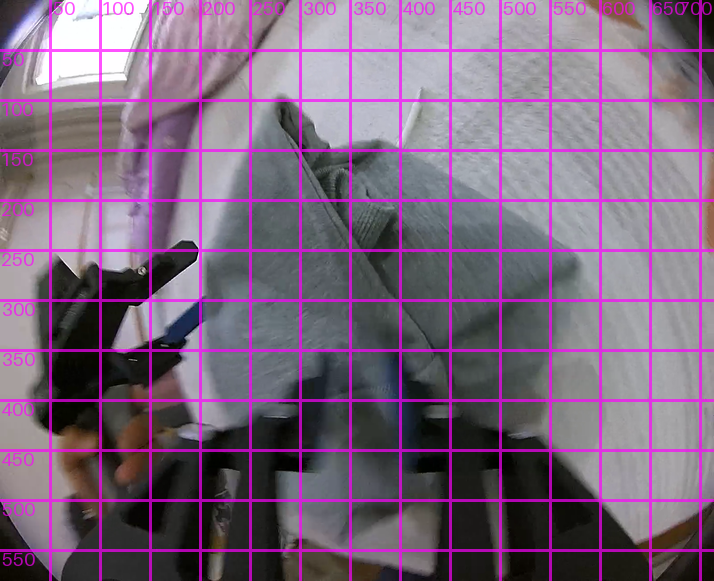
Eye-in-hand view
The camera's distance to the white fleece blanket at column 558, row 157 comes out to 102 mm.
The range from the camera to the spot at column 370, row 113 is 178 mm.
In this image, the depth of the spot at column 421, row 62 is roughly 140 mm.
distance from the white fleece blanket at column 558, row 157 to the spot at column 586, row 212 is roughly 32 mm
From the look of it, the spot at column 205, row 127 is 450 mm from the camera.
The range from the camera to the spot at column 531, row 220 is 121 mm.
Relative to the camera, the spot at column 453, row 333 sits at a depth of 134 mm.
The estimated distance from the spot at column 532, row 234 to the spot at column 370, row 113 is 145 mm.
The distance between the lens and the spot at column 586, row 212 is 98 mm.
